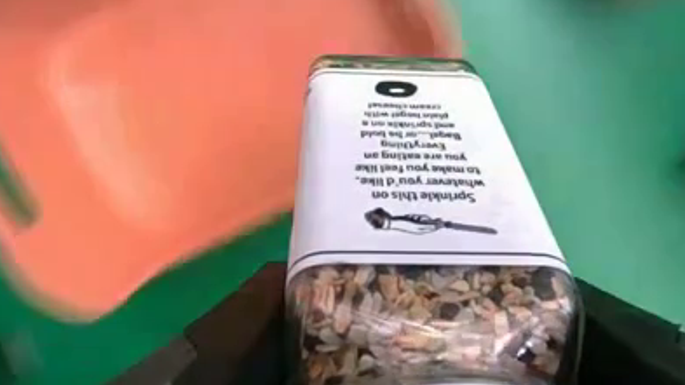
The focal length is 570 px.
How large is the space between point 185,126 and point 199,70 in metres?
0.03

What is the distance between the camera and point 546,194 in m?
0.30

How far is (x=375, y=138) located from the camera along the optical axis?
106mm

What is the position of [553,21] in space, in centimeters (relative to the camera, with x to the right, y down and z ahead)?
(10.7, -8.7, 28.3)

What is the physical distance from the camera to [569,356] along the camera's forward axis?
0.248 feet

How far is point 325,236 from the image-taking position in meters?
0.08

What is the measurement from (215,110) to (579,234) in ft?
0.68

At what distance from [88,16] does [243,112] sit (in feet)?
0.29

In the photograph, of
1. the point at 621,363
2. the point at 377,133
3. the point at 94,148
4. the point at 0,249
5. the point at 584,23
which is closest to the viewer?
the point at 621,363

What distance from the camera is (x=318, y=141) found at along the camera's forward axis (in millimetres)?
106

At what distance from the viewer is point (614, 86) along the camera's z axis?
28.6cm

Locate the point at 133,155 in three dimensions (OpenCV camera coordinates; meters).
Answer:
(-0.115, -0.020, 0.314)

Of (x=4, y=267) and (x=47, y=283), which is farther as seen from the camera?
(x=4, y=267)

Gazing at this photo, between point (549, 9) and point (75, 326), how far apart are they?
0.32 metres

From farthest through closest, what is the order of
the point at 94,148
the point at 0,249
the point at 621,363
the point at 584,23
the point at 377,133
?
the point at 94,148, the point at 584,23, the point at 0,249, the point at 377,133, the point at 621,363

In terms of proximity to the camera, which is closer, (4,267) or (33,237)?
(33,237)

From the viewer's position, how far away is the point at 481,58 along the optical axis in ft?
0.95

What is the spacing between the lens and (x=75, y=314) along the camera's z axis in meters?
0.27

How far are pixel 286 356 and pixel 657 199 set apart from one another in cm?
27.6

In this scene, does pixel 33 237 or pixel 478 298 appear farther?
pixel 33 237

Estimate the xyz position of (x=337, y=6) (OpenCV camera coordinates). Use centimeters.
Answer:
(-0.2, -9.5, 28.6)

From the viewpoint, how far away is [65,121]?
304mm

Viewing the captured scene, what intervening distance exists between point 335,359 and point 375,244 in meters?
0.02
